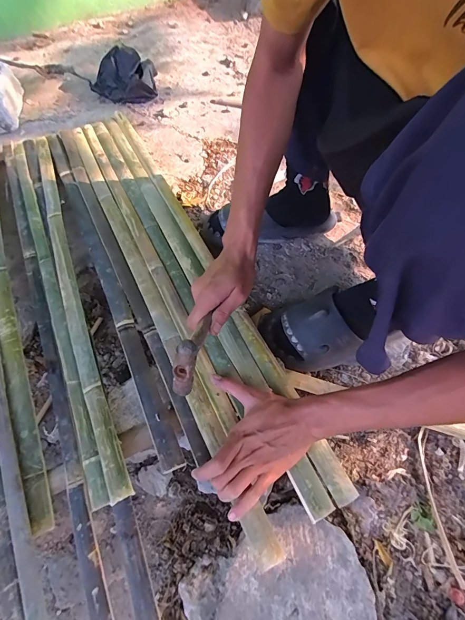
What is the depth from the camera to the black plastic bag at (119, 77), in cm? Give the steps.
Edges: (90, 85), (156, 85)
True size parallel to the image plane ~ 19.1 cm
Size in the image = 156 - 90 = 66 px
Focal length ~ 320 px
Distance from the camera = focal length * true size / size in the image = 320 * 19.1 / 66 = 92.6 cm
